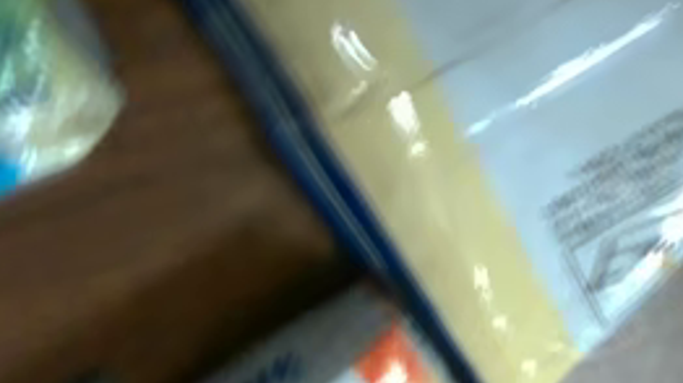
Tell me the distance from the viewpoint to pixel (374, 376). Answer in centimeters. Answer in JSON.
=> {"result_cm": 14.5}
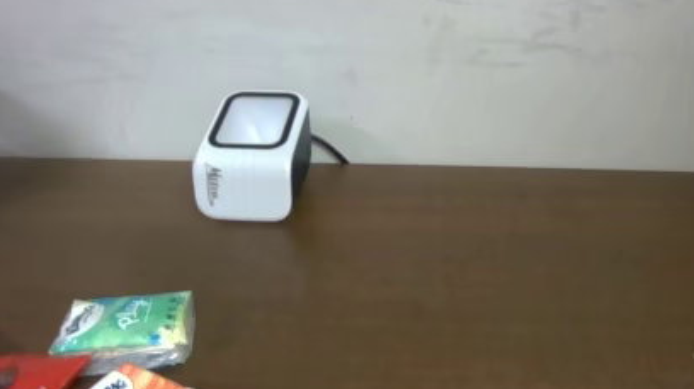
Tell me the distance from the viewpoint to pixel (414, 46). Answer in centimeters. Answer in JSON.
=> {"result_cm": 57.6}
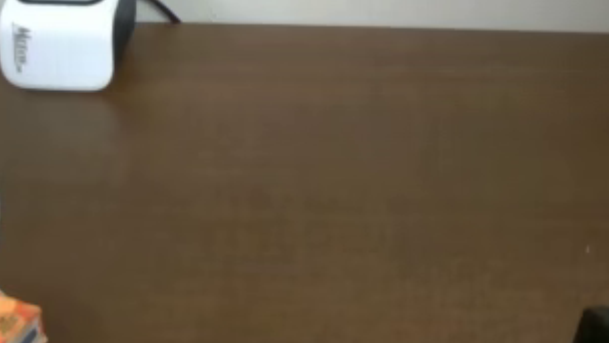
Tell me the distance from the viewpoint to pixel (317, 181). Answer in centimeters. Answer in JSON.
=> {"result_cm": 41.5}
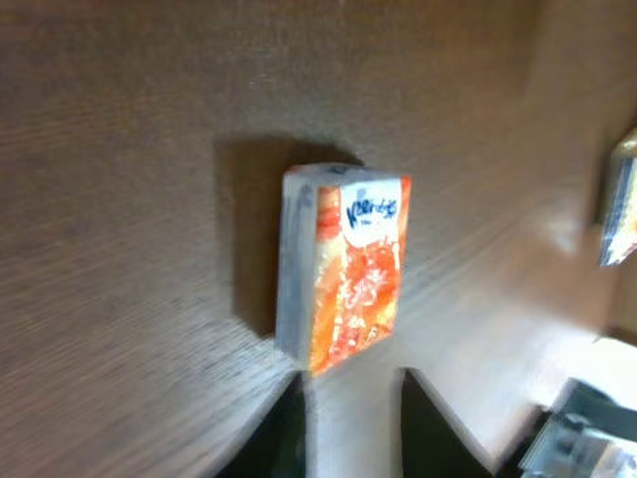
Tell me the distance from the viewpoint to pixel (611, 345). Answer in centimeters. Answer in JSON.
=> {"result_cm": 75.4}
